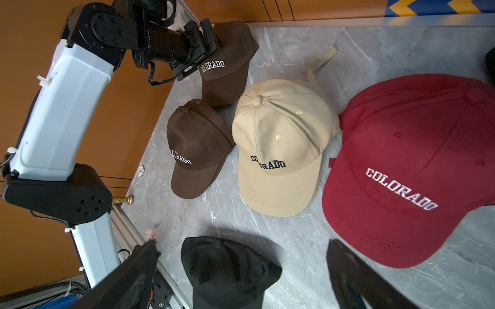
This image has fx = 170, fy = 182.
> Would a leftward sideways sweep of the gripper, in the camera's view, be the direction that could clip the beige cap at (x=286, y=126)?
No.
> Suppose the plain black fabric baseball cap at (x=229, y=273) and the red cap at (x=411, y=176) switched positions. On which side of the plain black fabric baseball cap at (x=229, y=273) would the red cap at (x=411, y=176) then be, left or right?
Left.
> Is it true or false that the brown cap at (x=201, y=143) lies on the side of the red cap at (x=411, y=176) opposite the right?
True.
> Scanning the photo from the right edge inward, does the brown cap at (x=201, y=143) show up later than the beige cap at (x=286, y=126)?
Yes.
